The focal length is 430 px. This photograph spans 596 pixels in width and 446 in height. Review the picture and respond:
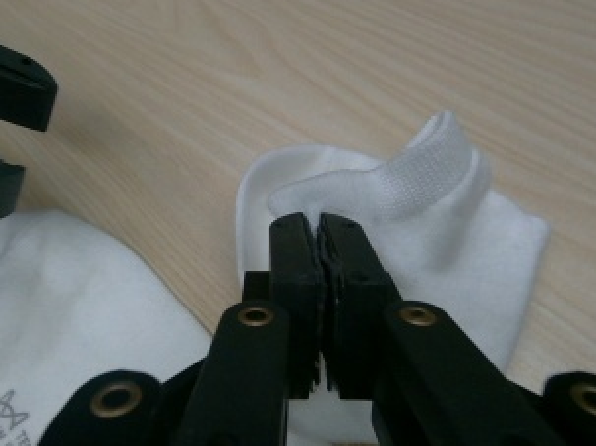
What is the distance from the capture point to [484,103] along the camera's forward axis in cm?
18.7

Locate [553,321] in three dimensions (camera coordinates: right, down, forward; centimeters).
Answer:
(8.1, 3.1, 14.0)

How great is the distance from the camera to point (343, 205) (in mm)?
110

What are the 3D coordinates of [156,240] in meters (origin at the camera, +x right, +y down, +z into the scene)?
(-0.053, 0.007, 0.157)

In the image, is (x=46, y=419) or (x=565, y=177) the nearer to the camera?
(x=46, y=419)

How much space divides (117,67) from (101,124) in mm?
38

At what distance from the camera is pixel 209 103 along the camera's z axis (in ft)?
0.63

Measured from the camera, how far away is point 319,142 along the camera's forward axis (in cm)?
17.7

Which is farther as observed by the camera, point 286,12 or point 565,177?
point 286,12

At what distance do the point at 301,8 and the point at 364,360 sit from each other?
7.89 inches

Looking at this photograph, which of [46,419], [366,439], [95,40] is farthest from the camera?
[95,40]

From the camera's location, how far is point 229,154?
176 mm

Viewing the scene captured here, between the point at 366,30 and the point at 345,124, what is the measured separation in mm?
63

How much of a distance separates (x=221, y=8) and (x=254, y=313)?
0.20 metres

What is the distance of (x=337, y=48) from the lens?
8.15 inches

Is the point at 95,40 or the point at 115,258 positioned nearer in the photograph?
the point at 115,258

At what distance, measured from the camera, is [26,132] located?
186 millimetres

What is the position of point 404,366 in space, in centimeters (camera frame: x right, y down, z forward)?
(1.5, 2.1, 6.2)

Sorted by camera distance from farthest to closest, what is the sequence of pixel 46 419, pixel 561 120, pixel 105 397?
1. pixel 561 120
2. pixel 46 419
3. pixel 105 397

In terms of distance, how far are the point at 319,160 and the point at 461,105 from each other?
69 mm

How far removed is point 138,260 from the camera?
6.01 inches

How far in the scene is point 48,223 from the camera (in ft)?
0.53

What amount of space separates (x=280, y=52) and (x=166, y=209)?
9.8 cm
